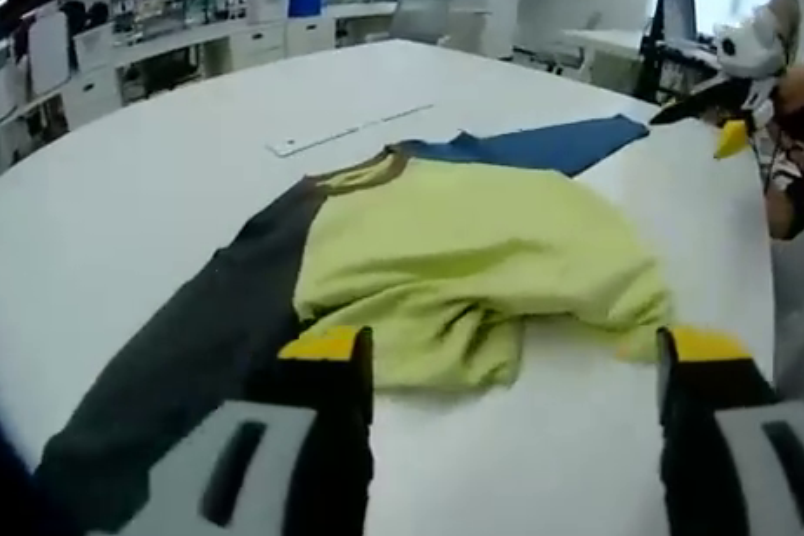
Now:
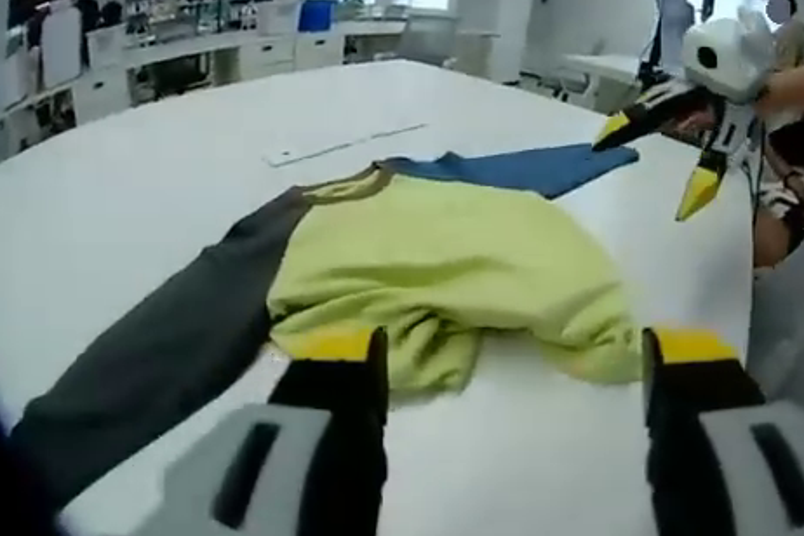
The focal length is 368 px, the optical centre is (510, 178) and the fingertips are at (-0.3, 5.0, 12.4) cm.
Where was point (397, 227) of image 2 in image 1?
[420, 214]
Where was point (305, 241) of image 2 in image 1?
[324, 235]
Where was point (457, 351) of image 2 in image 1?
[502, 343]
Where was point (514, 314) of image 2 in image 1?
[555, 298]
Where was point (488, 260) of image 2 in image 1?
[520, 244]
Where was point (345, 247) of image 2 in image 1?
[368, 240]
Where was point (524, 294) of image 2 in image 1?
[562, 277]
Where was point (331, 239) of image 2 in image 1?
[352, 231]
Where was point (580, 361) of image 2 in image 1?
[625, 342]
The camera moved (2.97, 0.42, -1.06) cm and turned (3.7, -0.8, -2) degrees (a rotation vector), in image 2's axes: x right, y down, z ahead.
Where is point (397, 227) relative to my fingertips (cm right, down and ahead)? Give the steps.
In image 1: (420, 214)
Lens distortion: too large to triangulate
Depth ~ 34.7 cm
Right of the camera ~ -11.1 cm
Down from the camera ~ 4.8 cm
From the fingertips = (right, down, depth) - fingertips = (-11.1, 4.8, 34.7) - (-0.3, 5.0, 12.4) = (-10.8, -0.2, 22.3) cm
Would closing now pinch that exact spot? no
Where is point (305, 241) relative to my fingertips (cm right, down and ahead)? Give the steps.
In image 1: (324, 235)
Lens distortion: too large to triangulate
Depth ~ 29.9 cm
Right of the camera ~ -19.0 cm
Down from the camera ~ 5.8 cm
From the fingertips = (right, down, depth) - fingertips = (-19.0, 5.8, 29.9) - (-0.3, 5.0, 12.4) = (-18.7, 0.8, 17.5) cm
Would closing now pinch that exact spot? no
